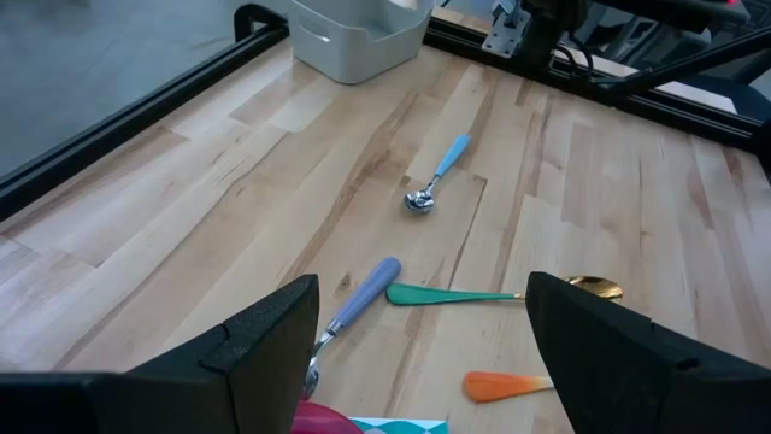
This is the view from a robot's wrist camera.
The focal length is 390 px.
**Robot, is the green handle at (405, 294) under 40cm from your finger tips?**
yes

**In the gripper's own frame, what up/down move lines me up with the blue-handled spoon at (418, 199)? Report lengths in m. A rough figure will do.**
The up/down move of the end effector in its own frame that lines it up with the blue-handled spoon at (418, 199) is 0.06m down.

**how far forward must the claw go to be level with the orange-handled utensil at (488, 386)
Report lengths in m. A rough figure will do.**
Still 0.13m.

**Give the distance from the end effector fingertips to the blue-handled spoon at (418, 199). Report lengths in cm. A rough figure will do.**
Looks like 29cm.

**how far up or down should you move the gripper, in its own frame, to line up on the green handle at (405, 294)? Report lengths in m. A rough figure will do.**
The up/down move of the end effector in its own frame that lines it up with the green handle at (405, 294) is 0.12m down.

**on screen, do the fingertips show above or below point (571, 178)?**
In the 2D image, the fingertips are below point (571, 178).

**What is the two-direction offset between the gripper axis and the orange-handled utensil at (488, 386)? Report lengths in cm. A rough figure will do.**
The gripper should go 6cm to the right and 16cm down.

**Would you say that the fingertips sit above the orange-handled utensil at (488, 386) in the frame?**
Yes.

